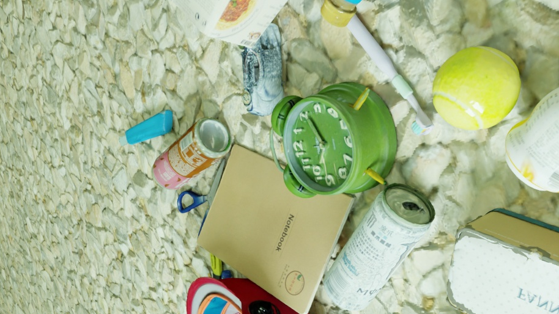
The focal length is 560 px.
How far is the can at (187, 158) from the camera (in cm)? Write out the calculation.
Endpoints: (155, 180), (226, 126)
Actual span ≈ 12.5 cm
Span in the image = √((226 − 155)² + (180 − 126)²) = 89 px
Depth = focal length × actual span / span in the image = 560 × 12.5 / 89 = 78.7 cm
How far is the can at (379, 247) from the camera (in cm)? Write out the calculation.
Endpoints: (416, 190), (338, 307)
Actual span ≈ 14.5 cm
Span in the image = √((416 − 338)² + (307 − 190)²) = 141 px
Depth = focal length × actual span / span in the image = 560 × 14.5 / 141 = 57.6 cm
